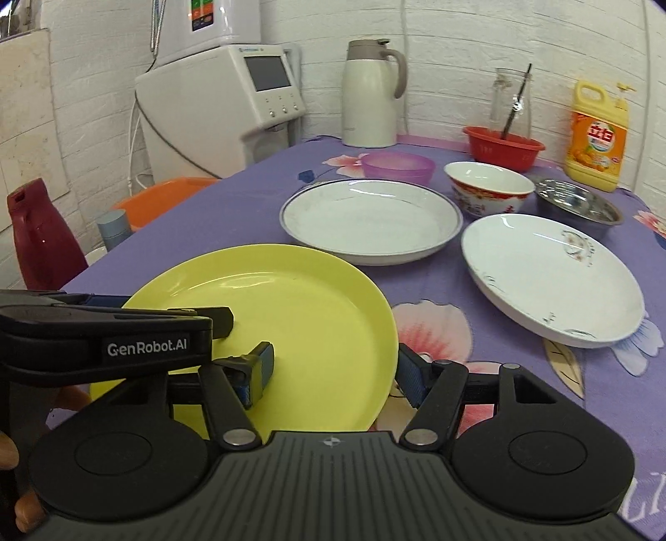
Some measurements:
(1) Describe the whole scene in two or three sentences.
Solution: A black gripper holds a yellow-green plate over a table with a purple floral cloth. Two white plates, several bowls, a jug, a clear container and a yellow bottle with a pump are on the table. White brick-patterned walls and a white machine with a small screen are in the background.
(2) Are the camera and the rimmed plate @ [371, 217] more than 80 centimetres apart? (Y/N)
Solution: N
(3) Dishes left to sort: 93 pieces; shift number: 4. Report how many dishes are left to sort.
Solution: 93 pieces
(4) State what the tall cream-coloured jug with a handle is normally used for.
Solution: Holding and pouring drinks
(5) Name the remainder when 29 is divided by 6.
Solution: Five
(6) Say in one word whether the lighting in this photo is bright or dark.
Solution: Bright
